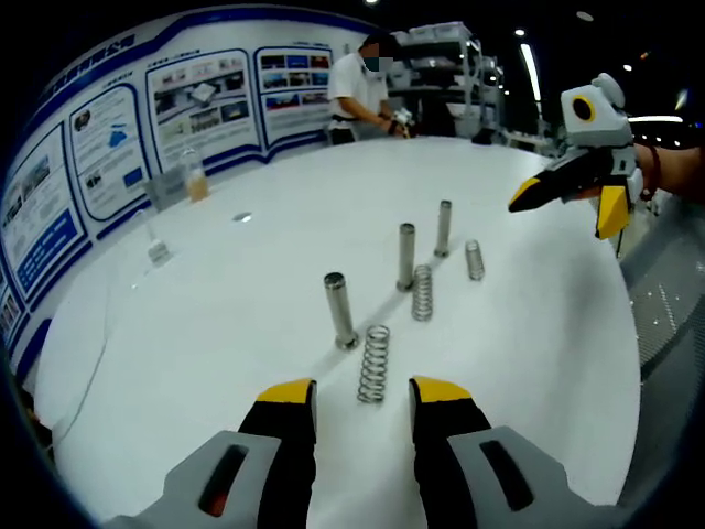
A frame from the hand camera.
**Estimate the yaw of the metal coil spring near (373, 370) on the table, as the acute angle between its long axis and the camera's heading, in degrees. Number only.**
13

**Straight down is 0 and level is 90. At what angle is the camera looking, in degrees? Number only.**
55

